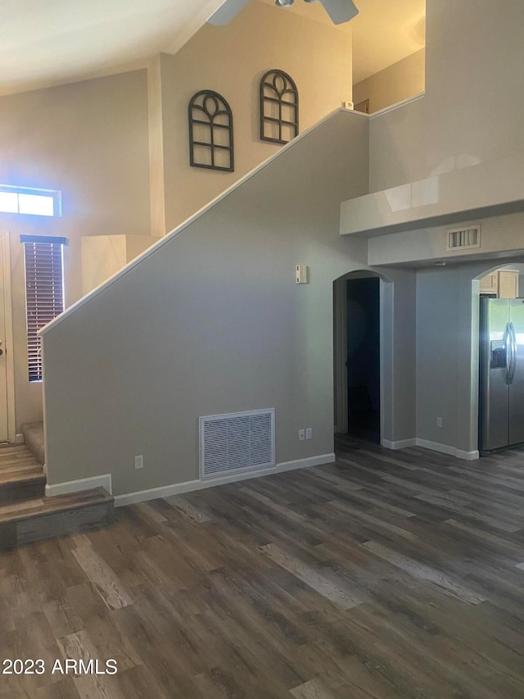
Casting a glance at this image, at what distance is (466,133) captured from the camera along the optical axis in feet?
15.6

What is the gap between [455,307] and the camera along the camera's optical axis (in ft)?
19.4

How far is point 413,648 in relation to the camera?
101 inches

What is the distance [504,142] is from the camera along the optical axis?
443 cm

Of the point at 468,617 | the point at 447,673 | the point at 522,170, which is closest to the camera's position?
the point at 447,673

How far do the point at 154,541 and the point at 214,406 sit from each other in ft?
4.84

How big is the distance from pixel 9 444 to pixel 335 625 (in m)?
3.96

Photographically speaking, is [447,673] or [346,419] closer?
[447,673]

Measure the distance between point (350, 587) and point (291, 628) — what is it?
0.56m

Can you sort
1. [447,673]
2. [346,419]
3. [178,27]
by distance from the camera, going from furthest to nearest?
[346,419], [178,27], [447,673]

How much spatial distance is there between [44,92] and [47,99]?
0.07m

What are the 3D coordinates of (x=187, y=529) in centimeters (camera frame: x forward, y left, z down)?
(403, 57, 138)

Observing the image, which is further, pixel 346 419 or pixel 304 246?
pixel 346 419

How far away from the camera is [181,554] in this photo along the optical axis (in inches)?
143

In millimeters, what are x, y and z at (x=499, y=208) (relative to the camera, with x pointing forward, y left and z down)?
(4270, -1927, -1141)

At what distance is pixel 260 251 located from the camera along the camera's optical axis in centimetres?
518

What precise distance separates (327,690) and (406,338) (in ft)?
15.0

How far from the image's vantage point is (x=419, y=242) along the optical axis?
5.28 metres

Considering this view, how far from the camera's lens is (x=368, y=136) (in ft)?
19.0

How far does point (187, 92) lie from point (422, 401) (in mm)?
4564

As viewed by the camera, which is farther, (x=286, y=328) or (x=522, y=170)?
(x=286, y=328)

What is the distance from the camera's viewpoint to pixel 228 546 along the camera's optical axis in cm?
375

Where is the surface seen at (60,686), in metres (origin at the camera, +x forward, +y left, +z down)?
(2.36, 0.90, 1.50)
